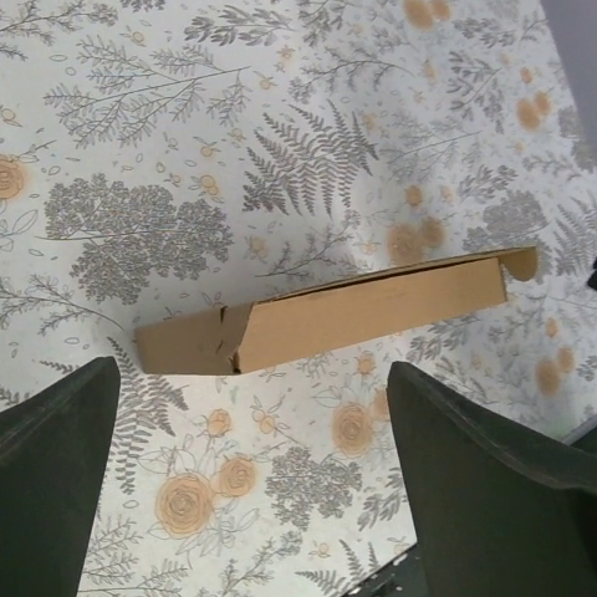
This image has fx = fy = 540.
Trimming one side off the image so that the part of the floral cloth @ column 39, row 173 is cut out, which side goes, the right or left?
Left.
Swinging the camera to the right, is the floral cloth @ column 39, row 173 lost from view later or earlier than the middle of the current shot?
Earlier.
